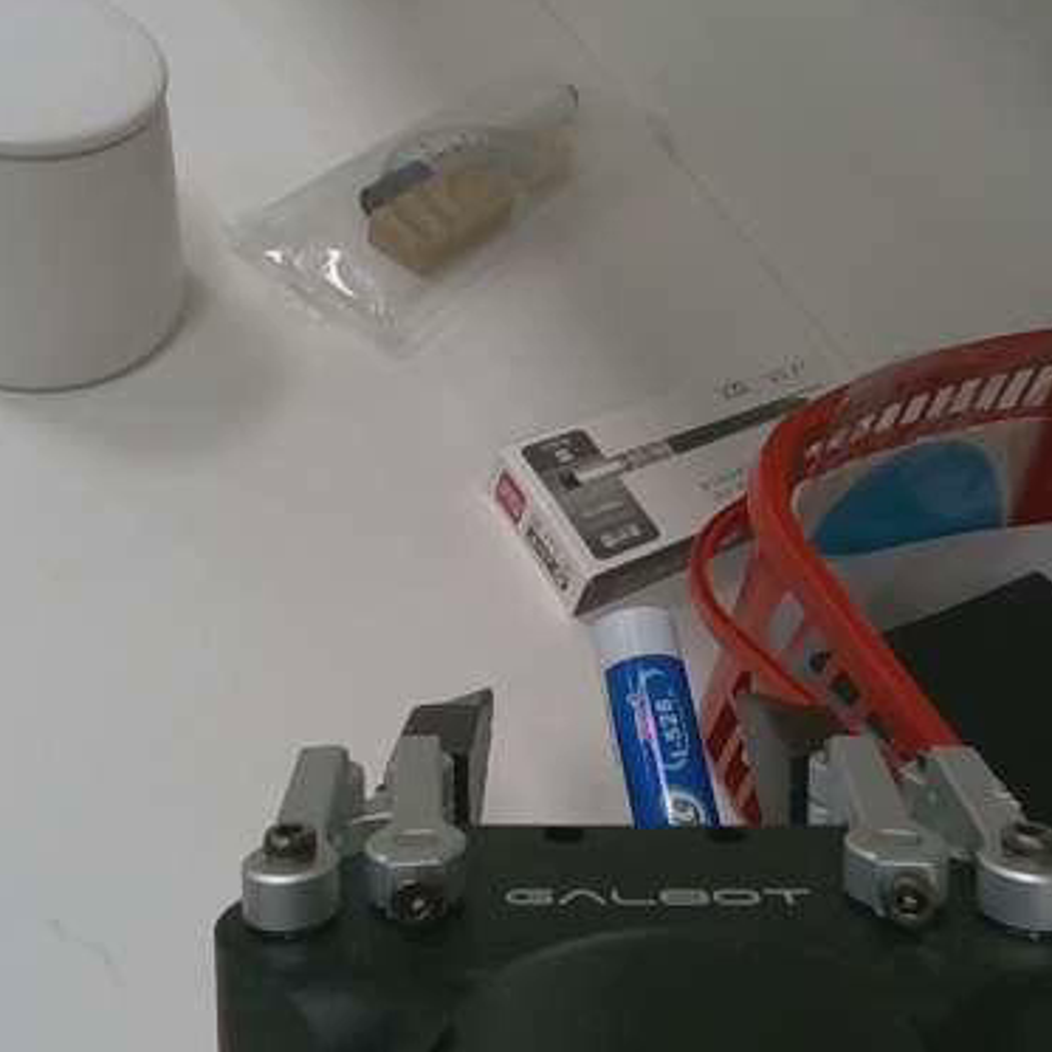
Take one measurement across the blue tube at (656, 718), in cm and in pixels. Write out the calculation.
True size: about 1.4 cm
Edges: (614, 728), (691, 711)
Size in pixels = sqrt((691 - 614)^2 + (728 - 711)^2) = 79 px
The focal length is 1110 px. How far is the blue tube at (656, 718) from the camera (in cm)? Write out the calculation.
Distance = focal length * true size / size in pixels = 1110 * 1.4 / 79 = 19.7 cm
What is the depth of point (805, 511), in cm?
29.6
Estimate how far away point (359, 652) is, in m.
0.328
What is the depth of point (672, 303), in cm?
46.6
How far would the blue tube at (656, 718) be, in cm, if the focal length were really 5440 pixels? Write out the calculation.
Distance = focal length * true size / size in pixels = 5440 * 1.4 / 79 = 96.4 cm
